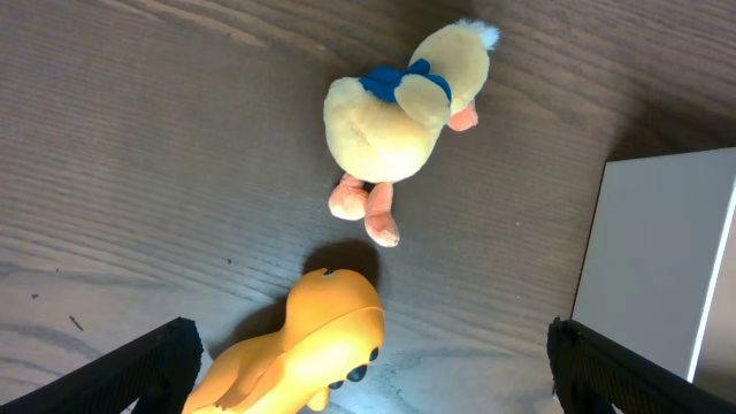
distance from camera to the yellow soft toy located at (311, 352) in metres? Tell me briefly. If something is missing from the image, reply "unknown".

Approximately 0.208m.

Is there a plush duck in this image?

yes

